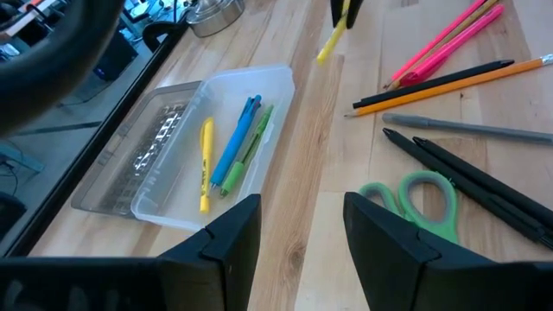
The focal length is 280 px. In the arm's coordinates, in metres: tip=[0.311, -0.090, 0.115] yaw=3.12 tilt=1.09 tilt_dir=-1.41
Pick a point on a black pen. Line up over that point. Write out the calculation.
Black pen: at (502, 208)
Going straight down, the gripper lands at: (354, 294)
Offset right in the picture: about 0.109 m
Offset up in the picture: about 0.040 m
Picture right, in the arm's axes = (cos(yaw), sin(yaw)) = (cos(3.12), sin(3.12)) = (-1.000, 0.022)
Picture up, in the arm's axes = (-sin(yaw), cos(yaw)) = (-0.022, -1.000)
Move = offset right * picture right + offset up * picture up = 0.109 * (-1.000, 0.022) + 0.040 * (-0.022, -1.000) = (-0.110, -0.038) m
Target = tip + move = (0.311, -0.090) + (-0.110, -0.038) = (0.201, -0.128) m
Distance to move = sqrt((-0.110)^2 + (-0.038)^2) = 0.116 m
Already lined up (within 0.02 m)? 0.116 >= 0.02, so no
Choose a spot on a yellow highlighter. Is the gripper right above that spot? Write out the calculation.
Yellow highlighter: at (208, 128)
Going straight down, the gripper lands at: (354, 294)
Offset right in the picture: about -0.148 m
Offset up in the picture: about 0.210 m
Picture right, in the arm's axes = (cos(yaw), sin(yaw)) = (cos(3.12), sin(3.12)) = (-1.000, 0.022)
Picture up, in the arm's axes = (-sin(yaw), cos(yaw)) = (-0.022, -1.000)
Move = offset right * picture right + offset up * picture up = -0.148 * (-1.000, 0.022) + 0.210 * (-0.022, -1.000) = (0.143, -0.213) m
Target = tip + move = (0.311, -0.090) + (0.143, -0.213) = (0.454, -0.303) m
Distance to move = sqrt(0.143^2 + (-0.213)^2) = 0.257 m
Lined up (within 0.02 m)? 0.257 >= 0.02, so no
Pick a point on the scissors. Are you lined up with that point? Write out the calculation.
Scissors: at (442, 228)
Going straight down, the gripper lands at: (354, 294)
Offset right in the picture: about 0.069 m
Offset up in the picture: about 0.035 m
Picture right, in the arm's axes = (cos(yaw), sin(yaw)) = (cos(3.12), sin(3.12)) = (-1.000, 0.022)
Picture up, in the arm's axes = (-sin(yaw), cos(yaw)) = (-0.022, -1.000)
Move = offset right * picture right + offset up * picture up = 0.069 * (-1.000, 0.022) + 0.035 * (-0.022, -1.000) = (-0.070, -0.033) m
Target = tip + move = (0.311, -0.090) + (-0.070, -0.033) = (0.241, -0.123) m
Distance to move = sqrt((-0.070)^2 + (-0.033)^2) = 0.077 m
Lined up (within 0.02 m)? 0.077 >= 0.02, so no
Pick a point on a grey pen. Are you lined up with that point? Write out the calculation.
Grey pen: at (416, 121)
Going straight down, the gripper lands at: (354, 294)
Offset right in the picture: about 0.083 m
Offset up in the picture: about 0.138 m
Picture right, in the arm's axes = (cos(yaw), sin(yaw)) = (cos(3.12), sin(3.12)) = (-1.000, 0.022)
Picture up, in the arm's axes = (-sin(yaw), cos(yaw)) = (-0.022, -1.000)
Move = offset right * picture right + offset up * picture up = 0.083 * (-1.000, 0.022) + 0.138 * (-0.022, -1.000) = (-0.086, -0.136) m
Target = tip + move = (0.311, -0.090) + (-0.086, -0.136) = (0.225, -0.226) m
Distance to move = sqrt((-0.086)^2 + (-0.136)^2) = 0.161 m
Lined up (within 0.02 m)? 0.161 >= 0.02, so no
